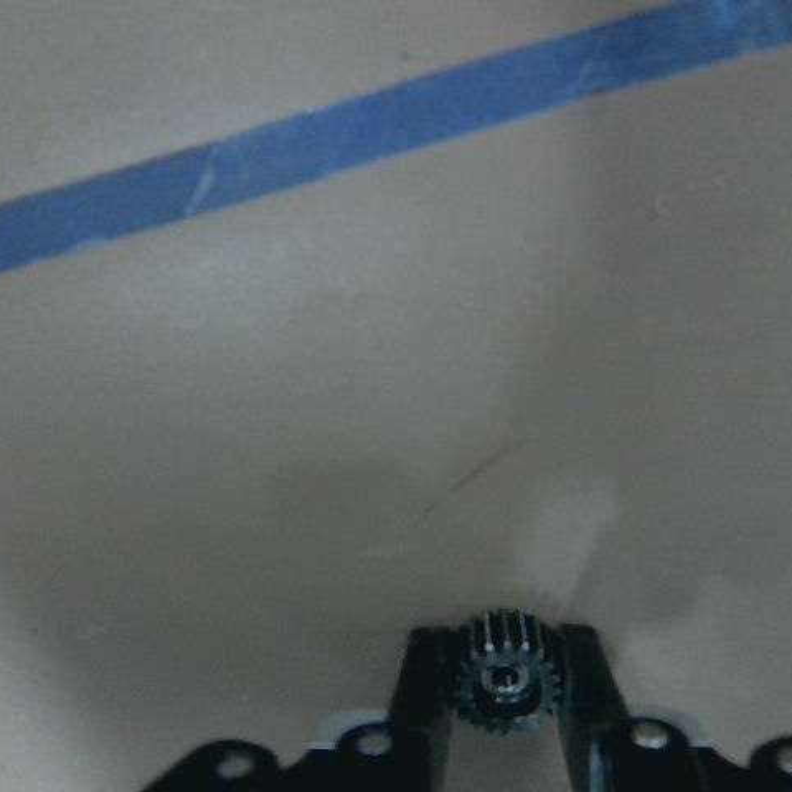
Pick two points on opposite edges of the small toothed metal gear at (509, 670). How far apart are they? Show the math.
True size ≈ 2.3 cm
Opposite edges: (509, 611), (509, 730)
Size in pixels = 730 - 611 = 119 px
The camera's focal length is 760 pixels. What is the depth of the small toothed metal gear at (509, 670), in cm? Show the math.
Depth = focal length * true size / size in pixels = 760 * 2.3 / 119 = 14.7 cm
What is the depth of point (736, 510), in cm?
14.5
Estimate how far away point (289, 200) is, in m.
0.124
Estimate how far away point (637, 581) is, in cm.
15.0
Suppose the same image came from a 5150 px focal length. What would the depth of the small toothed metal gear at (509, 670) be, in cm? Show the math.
Depth = focal length * true size / size in pixels = 5150 * 2.3 / 119 = 99.5 cm
